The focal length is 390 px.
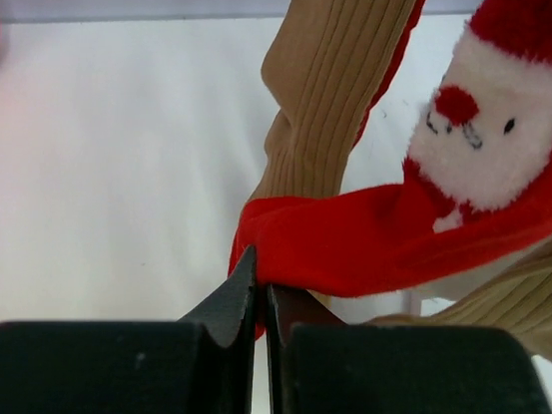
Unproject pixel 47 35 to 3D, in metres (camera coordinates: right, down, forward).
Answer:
(-0.270, -0.203, 0.456)

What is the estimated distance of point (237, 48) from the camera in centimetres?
50.3

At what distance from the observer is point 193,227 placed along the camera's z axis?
35.4 centimetres

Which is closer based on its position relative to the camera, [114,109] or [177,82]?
[114,109]

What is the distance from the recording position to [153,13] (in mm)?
526

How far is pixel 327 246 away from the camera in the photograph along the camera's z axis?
12.1 cm

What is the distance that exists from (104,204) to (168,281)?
0.316 feet

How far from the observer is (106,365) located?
3.1 centimetres

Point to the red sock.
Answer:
[347,241]

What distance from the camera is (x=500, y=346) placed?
3.3 centimetres

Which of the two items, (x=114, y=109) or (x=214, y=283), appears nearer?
(x=214, y=283)

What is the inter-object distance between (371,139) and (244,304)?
0.397 m

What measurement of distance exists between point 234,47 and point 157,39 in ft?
0.314

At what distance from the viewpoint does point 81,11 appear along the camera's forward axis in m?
0.498

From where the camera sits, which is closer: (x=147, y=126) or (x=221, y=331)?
(x=221, y=331)

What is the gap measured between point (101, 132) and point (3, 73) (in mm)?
134

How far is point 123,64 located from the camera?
1.484 feet

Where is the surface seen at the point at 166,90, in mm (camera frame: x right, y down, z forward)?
(-124, -132, 442)
